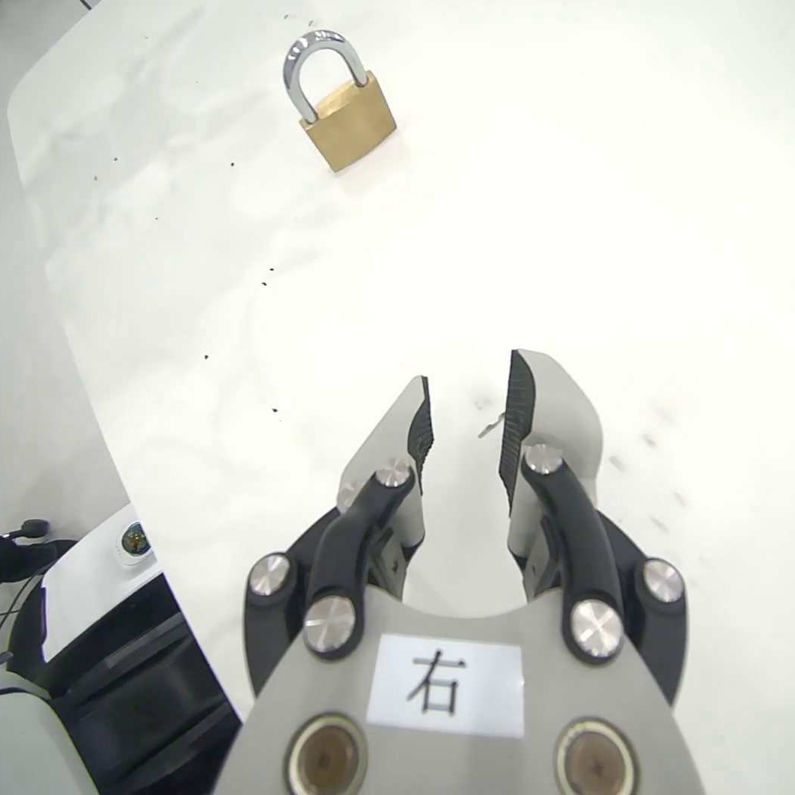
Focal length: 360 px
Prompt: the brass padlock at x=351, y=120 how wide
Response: 4.0 cm

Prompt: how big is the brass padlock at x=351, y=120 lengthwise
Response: 6.1 cm

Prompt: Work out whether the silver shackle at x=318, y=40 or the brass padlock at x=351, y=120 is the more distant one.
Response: The brass padlock

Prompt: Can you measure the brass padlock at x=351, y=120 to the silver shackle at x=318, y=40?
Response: 3.9 cm

